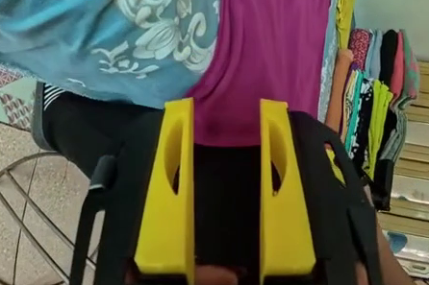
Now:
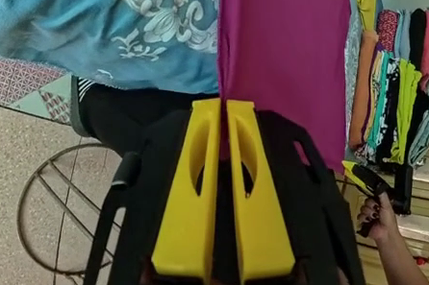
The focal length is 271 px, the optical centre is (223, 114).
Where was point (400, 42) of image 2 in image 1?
[371, 62]
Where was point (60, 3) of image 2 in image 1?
[30, 0]
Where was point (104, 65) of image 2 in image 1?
[77, 75]
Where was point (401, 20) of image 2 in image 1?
[373, 40]
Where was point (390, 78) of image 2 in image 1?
[363, 97]
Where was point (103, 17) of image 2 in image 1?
[86, 24]
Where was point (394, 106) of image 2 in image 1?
[366, 125]
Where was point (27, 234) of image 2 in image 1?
out of view
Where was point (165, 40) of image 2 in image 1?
[159, 58]
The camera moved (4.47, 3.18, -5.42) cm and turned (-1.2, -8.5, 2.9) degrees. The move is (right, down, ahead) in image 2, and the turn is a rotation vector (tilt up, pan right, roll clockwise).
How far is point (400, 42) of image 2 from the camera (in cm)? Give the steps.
In image 1: (371, 62)
Lens distortion: too large to triangulate
Depth ≈ 162.0 cm
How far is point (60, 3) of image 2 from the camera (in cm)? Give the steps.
In image 1: (30, 0)
Lens distortion: too large to triangulate
Depth ≈ 23.2 cm
